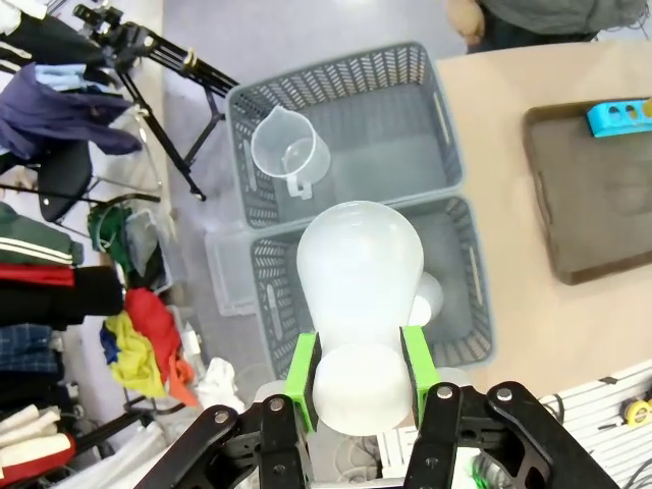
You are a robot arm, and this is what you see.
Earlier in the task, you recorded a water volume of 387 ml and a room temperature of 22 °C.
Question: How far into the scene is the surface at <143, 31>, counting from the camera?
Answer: About 802 mm.

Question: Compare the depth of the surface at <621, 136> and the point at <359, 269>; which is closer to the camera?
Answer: The point at <359, 269>.

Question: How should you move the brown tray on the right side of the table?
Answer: Keep it level and move it slowly so the blue item on it doesn't slide off.

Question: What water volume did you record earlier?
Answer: 387 ml

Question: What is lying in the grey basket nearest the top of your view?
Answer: It is a clear plastic measuring jug with a handle.

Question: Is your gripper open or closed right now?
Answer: Closed on a translucent white object.

